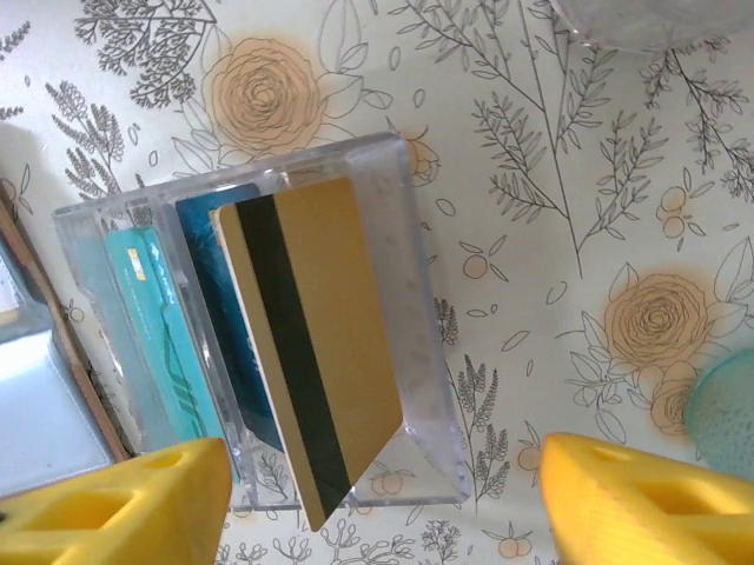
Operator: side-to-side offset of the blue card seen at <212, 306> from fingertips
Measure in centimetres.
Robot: left 5.2 centimetres
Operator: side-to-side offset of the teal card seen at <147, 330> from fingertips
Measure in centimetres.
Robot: left 8.3 centimetres
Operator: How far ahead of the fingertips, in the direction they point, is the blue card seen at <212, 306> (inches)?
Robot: 2.2 inches
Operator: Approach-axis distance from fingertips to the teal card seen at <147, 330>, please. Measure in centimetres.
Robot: 7.0 centimetres
